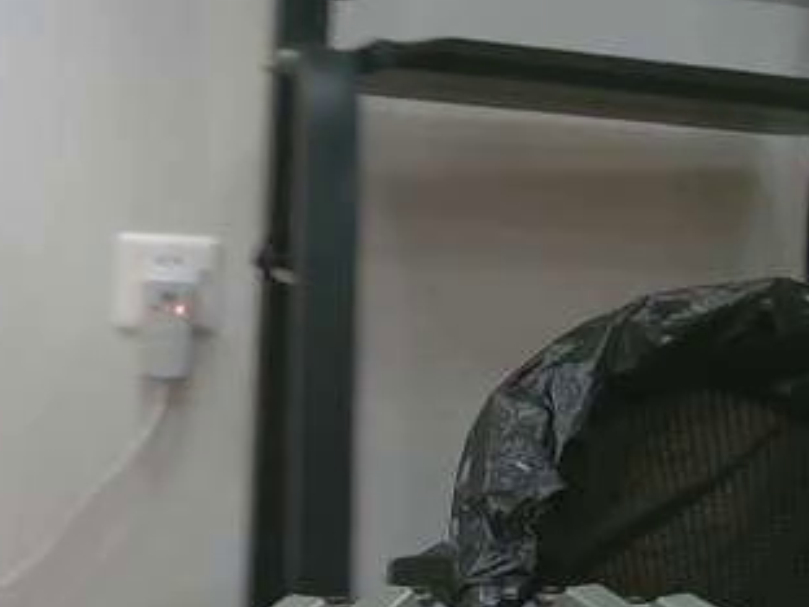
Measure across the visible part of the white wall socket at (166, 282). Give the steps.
True size ≈ 8.9 cm
Opposite edges: (115, 282), (219, 282)
Apparent size = 219 − 115 = 104 px
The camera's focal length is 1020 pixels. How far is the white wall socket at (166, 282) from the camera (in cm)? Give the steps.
Distance from the camera = focal length × true size / apparent size = 1020 × 8.9 / 104 = 87.3 cm
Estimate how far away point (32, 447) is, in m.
0.902
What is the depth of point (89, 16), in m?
0.849
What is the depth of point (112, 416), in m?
0.915
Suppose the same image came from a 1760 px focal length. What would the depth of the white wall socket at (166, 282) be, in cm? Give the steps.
Distance from the camera = focal length × true size / apparent size = 1760 × 8.9 / 104 = 150.6 cm
